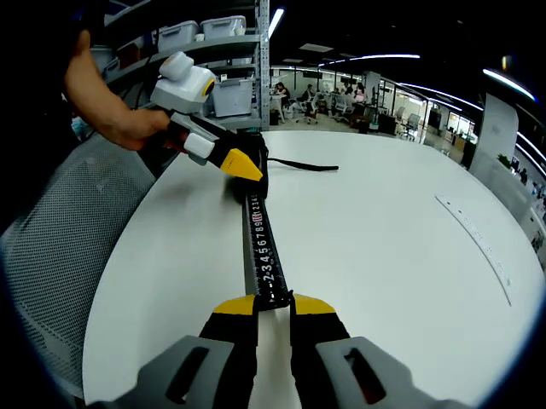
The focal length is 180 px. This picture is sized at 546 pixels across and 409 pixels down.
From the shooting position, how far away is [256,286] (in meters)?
0.120

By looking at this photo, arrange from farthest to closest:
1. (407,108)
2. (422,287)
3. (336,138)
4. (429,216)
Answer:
(407,108) > (336,138) > (429,216) > (422,287)

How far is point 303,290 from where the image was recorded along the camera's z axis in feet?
0.483

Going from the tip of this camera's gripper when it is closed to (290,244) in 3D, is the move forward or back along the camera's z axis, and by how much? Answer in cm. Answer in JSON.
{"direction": "forward", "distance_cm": 6.6}

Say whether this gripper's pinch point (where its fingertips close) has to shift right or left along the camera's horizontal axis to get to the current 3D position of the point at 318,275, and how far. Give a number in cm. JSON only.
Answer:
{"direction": "right", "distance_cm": 3.6}

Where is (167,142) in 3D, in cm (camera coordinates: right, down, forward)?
(-14.5, -9.1, 19.7)

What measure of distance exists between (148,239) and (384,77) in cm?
678.4

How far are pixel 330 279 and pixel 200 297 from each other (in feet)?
0.399

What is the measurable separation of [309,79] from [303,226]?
6.433 m

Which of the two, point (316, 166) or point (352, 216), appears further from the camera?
point (316, 166)

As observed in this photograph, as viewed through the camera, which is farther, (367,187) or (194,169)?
(194,169)

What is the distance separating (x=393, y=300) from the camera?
0.129 meters

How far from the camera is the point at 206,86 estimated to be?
17.6cm

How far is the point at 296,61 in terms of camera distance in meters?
4.522

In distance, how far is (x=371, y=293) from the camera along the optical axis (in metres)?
0.139

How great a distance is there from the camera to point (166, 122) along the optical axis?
17.1cm

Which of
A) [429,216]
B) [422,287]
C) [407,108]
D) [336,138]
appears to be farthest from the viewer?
[407,108]

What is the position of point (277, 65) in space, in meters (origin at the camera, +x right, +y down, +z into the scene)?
(0.056, -4.913, 4.617)

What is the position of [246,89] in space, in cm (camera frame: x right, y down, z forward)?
(-19.0, -79.3, 97.9)

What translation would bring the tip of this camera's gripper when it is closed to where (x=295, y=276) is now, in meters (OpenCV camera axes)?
(0.014, -0.001, 0.034)

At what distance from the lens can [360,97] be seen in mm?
4048

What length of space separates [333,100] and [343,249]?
551.9 centimetres

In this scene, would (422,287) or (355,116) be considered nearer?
(422,287)

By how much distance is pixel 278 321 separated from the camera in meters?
0.125

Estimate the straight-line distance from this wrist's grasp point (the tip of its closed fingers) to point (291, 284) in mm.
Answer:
30

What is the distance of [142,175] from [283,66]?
6.510 m

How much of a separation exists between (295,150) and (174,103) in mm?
309
